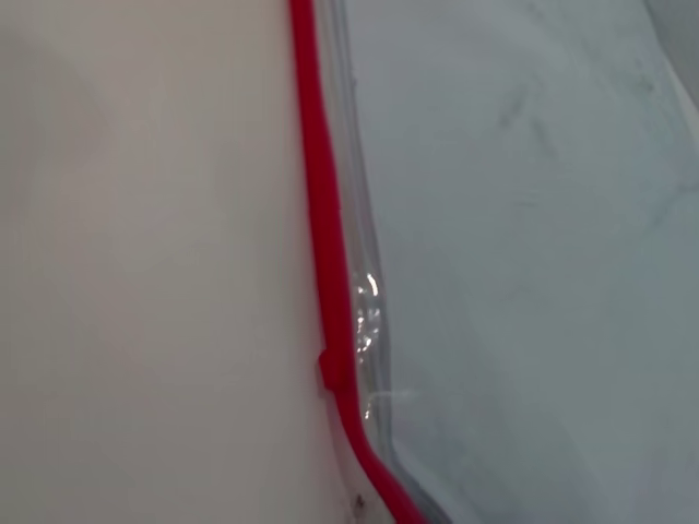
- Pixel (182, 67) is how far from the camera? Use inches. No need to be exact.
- 8 inches.
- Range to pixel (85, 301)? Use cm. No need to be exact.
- Roughly 17 centimeters.
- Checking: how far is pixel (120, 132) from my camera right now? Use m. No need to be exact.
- It's 0.19 meters away.
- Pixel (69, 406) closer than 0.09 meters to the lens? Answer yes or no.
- no
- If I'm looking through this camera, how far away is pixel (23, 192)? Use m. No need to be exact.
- 0.17 meters or so.
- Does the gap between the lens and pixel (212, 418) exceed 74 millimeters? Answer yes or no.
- yes
